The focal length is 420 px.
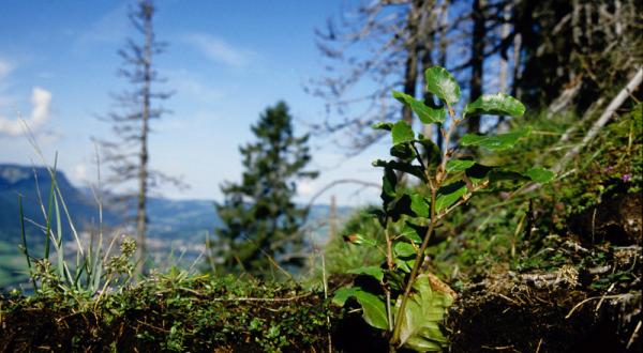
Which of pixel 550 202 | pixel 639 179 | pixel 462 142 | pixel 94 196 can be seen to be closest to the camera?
pixel 462 142

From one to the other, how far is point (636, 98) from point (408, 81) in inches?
244

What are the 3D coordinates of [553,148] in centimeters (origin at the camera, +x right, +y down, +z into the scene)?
(175, -21, 314)

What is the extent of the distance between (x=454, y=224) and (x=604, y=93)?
74.1 inches

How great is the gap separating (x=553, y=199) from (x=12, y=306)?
2.92 m

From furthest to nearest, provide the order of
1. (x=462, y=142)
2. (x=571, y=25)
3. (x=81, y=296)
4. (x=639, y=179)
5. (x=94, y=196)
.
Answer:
(x=571, y=25) > (x=639, y=179) > (x=94, y=196) > (x=81, y=296) > (x=462, y=142)

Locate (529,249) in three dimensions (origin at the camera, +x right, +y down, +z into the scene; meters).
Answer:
(1.05, 0.37, 2.09)

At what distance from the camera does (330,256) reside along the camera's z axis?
17.7 ft

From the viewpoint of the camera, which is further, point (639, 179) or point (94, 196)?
point (639, 179)

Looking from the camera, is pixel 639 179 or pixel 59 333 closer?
pixel 59 333

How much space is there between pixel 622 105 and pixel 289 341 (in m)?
3.23

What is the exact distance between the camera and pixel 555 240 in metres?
2.27

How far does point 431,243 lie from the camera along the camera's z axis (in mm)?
1219

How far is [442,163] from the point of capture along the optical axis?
1078mm

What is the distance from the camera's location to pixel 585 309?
116cm

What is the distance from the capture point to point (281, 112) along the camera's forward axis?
127ft

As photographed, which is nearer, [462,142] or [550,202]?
[462,142]

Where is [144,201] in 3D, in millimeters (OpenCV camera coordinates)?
(-9899, 1406, 23250)

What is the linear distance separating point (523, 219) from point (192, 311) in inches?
91.2

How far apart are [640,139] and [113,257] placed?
3.05 meters

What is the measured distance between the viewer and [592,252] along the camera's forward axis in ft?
4.84

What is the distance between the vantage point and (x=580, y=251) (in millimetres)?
1761

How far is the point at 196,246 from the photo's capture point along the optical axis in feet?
5.00
